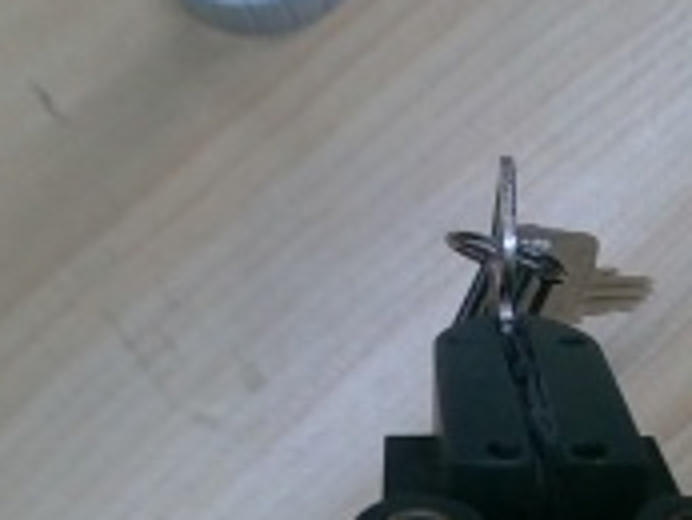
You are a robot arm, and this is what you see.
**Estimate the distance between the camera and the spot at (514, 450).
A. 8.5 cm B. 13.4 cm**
A.

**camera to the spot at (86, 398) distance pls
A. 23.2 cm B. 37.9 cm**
A.

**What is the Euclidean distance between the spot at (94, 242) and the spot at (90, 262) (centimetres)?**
0.6 cm.

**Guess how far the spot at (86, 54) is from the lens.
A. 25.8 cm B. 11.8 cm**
A.

